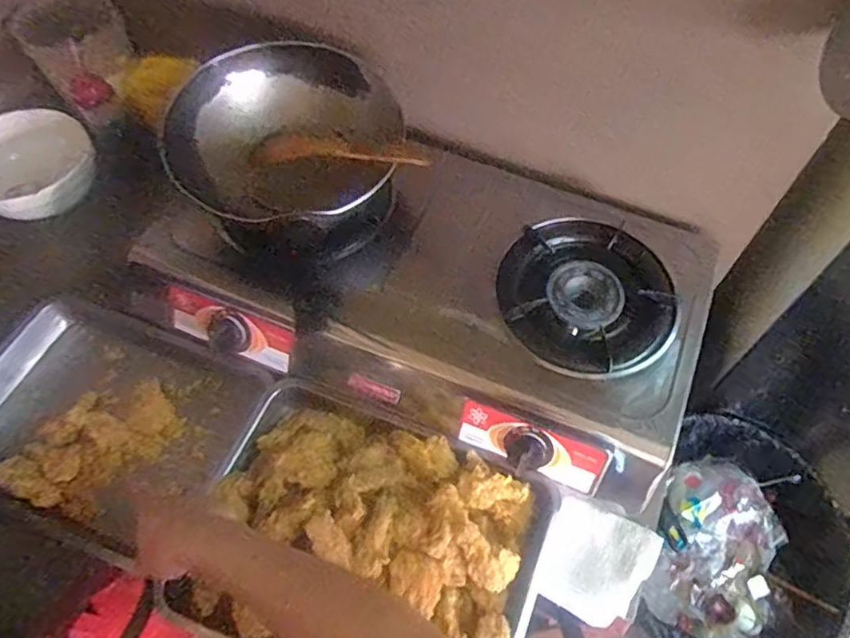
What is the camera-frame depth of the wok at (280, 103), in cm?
77.5
